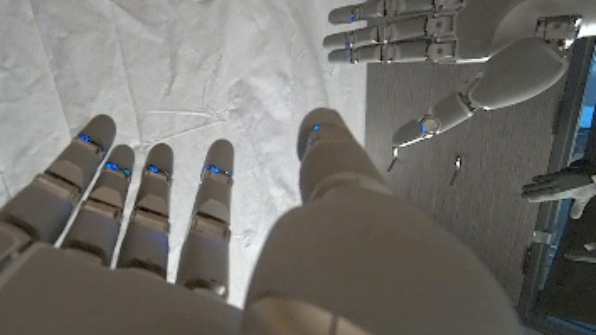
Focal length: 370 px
### How far is pixel (157, 37) away from pixel (268, 115)? (in millimeters) No need to be exact. Answer in JSON.
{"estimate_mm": 320}

### Find the depth of pixel (157, 37). (in millimeters) No need to be exact. Answer in JSON.
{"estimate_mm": 616}

### Pixel (507, 243) and pixel (268, 115): which one is nearer to the camera? Answer in JSON.
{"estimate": "pixel (268, 115)"}

### I'd like the distance from the camera to pixel (41, 91). (in millimeters) No need to be exact. Answer in JSON.
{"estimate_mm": 479}

### How far back from the lens is pixel (14, 86)? (in millimeters) No need to be exact. Answer in JSON.
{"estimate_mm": 447}

### What distance separates pixel (504, 167) from the camera? (in millimeters) No need to be exact. Answer in JSON.
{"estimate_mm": 1948}

### how far is pixel (14, 86) from pixel (41, 91) in real life
(in millimeters) No need to be exact. Answer in JSON.
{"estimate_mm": 37}

